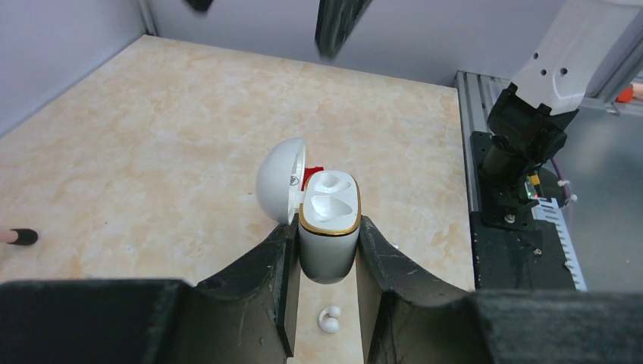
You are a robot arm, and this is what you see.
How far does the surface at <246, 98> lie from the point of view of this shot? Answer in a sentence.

Along the camera's viewing axis, the surface at <246, 98> is 60.3 centimetres out.

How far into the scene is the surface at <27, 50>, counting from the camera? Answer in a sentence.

The camera is separated from the surface at <27, 50> by 54.1 centimetres.

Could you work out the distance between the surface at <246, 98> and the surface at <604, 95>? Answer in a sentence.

Measured point to point, the surface at <246, 98> and the surface at <604, 95> are 72.1 centimetres apart.

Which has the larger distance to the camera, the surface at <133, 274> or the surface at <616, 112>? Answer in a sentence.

Of the two, the surface at <133, 274> and the surface at <616, 112>, the farther is the surface at <616, 112>.

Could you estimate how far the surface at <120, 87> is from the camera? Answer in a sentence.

The surface at <120, 87> is at a depth of 60.2 centimetres.

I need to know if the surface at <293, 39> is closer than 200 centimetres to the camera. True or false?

True

